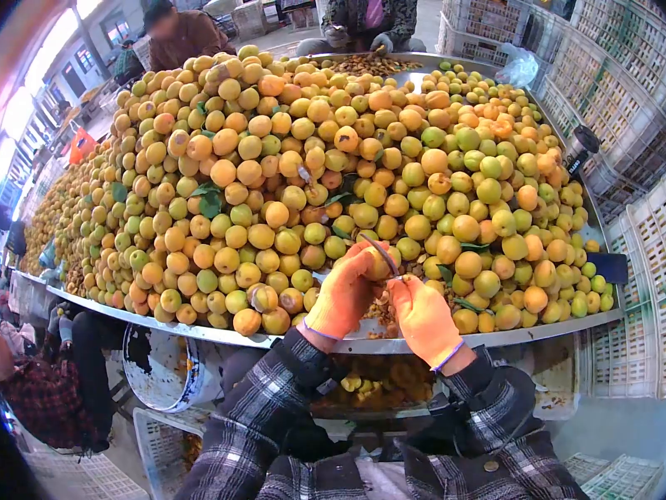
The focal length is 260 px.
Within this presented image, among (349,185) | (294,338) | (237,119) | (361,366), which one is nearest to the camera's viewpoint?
(294,338)

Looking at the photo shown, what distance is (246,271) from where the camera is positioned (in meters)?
0.44

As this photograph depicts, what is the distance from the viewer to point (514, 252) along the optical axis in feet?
1.23

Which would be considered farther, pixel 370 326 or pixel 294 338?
pixel 370 326

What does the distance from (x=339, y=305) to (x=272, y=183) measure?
0.33 metres

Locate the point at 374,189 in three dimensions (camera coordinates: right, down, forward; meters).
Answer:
(0.077, -0.115, 0.474)

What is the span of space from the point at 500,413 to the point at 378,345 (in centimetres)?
22.9

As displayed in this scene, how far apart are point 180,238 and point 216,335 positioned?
0.20 metres

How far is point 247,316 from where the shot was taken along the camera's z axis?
406 millimetres

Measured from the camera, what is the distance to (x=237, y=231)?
0.44 m

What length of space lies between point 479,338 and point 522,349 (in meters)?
0.45

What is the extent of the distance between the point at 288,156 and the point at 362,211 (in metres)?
0.18

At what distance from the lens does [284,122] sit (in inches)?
17.44

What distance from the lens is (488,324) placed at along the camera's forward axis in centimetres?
38.7

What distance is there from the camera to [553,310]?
14.57 inches

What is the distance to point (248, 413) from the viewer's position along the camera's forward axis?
280 mm

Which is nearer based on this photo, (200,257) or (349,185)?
(200,257)

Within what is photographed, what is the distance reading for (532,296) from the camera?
1.176 ft

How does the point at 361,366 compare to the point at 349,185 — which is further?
the point at 361,366

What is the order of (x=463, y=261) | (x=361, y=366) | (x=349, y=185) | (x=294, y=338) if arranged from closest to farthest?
(x=294, y=338) < (x=463, y=261) < (x=349, y=185) < (x=361, y=366)

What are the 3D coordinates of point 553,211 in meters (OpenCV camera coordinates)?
(0.494, -0.093, 0.413)

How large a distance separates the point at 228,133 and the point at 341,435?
0.86 meters

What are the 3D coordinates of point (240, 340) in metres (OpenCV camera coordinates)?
(-0.172, 0.161, 0.423)
